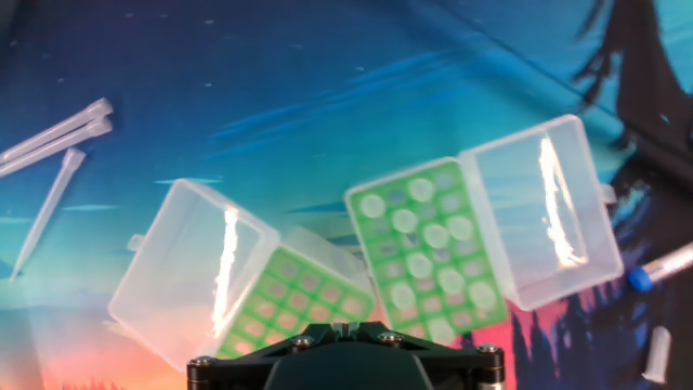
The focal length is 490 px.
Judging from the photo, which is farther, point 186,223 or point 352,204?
point 186,223

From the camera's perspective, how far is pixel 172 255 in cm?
48.8

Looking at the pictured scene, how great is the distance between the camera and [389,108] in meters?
0.475

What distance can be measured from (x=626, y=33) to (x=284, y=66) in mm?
328

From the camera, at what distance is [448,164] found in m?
0.345

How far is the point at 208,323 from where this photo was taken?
0.496m

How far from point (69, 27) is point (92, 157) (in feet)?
0.408

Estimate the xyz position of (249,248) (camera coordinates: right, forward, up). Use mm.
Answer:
(-101, 487, -46)

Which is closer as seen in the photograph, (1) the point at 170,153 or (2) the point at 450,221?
(2) the point at 450,221

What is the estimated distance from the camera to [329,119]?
0.476 meters

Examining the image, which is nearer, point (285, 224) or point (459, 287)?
point (459, 287)

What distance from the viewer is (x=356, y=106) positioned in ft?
1.557

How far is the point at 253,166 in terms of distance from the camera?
1.578 feet

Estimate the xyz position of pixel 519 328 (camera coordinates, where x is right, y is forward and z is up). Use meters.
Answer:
(0.171, 0.497, -0.128)

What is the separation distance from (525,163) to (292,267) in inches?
10.29

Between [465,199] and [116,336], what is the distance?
1.240 feet

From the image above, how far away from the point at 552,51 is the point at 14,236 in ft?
1.824

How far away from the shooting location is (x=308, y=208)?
485 mm

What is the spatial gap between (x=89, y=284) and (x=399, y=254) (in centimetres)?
33.1

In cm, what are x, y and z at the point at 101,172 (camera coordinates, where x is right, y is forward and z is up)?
(-24.4, 48.1, 2.9)

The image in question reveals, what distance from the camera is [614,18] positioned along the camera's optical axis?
465mm
